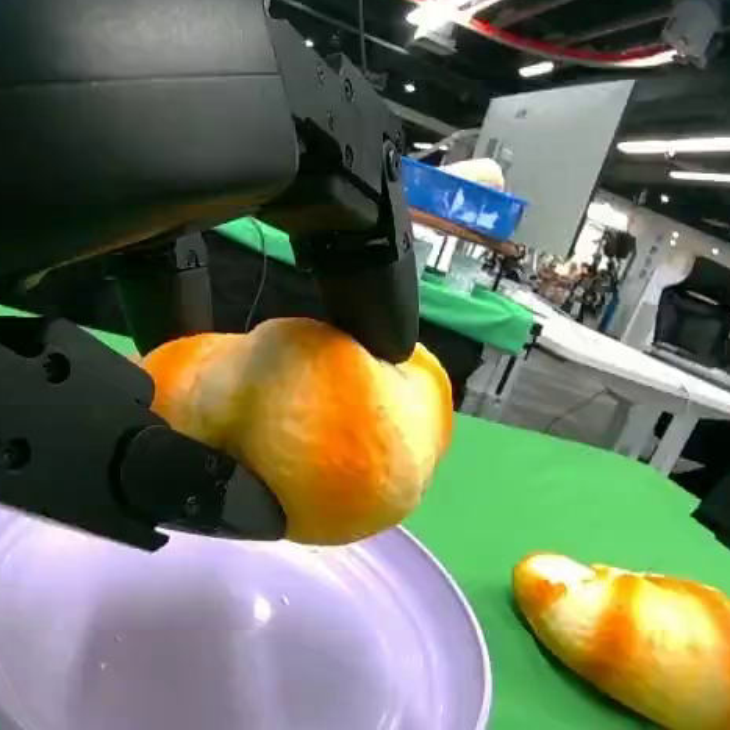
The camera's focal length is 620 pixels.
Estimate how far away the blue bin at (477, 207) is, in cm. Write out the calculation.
True size ≈ 6.8 cm
Edge pixels: (450, 221), (465, 180)
Size in pixels = sqrt((465 - 450)^2 + (221 - 180)^2) = 44 px
Distance from the camera = focal length * true size / size in pixels = 620 * 6.8 / 44 = 95.8 cm
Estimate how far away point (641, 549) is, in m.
0.433
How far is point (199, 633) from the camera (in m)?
0.216
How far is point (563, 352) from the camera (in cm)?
104.4
